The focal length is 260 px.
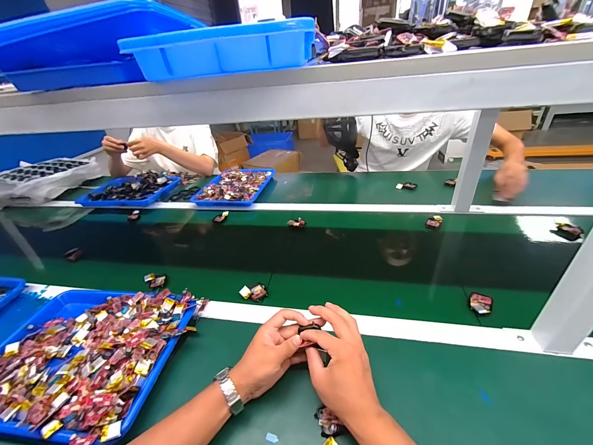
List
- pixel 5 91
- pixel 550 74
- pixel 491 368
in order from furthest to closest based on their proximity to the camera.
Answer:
1. pixel 5 91
2. pixel 491 368
3. pixel 550 74

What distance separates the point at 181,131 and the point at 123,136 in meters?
0.284

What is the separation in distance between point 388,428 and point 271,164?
2.427 metres

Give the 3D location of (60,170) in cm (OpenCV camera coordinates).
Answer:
(-101.0, -22.3, 111.9)

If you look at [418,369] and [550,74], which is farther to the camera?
[418,369]

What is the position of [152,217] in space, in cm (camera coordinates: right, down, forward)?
(-53.6, -1.8, 97.4)

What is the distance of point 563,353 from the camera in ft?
1.315

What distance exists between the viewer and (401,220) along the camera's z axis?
1.186 meters

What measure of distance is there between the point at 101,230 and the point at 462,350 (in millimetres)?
1463

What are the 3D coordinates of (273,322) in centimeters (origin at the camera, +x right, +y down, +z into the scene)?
(-3.6, 15.3, 39.9)

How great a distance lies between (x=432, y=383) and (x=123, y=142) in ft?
3.857

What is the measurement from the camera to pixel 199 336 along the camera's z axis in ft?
1.608

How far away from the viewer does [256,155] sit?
2.692 m

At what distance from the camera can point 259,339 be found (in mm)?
390

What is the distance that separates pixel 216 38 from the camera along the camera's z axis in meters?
0.285

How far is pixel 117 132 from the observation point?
1.182 meters

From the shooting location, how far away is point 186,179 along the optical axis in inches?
45.58

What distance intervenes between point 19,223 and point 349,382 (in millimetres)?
1486

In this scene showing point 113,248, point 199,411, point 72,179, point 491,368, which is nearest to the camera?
point 199,411

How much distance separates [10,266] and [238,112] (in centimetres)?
120.5

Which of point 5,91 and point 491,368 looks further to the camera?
point 5,91

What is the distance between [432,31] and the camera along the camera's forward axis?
0.315m
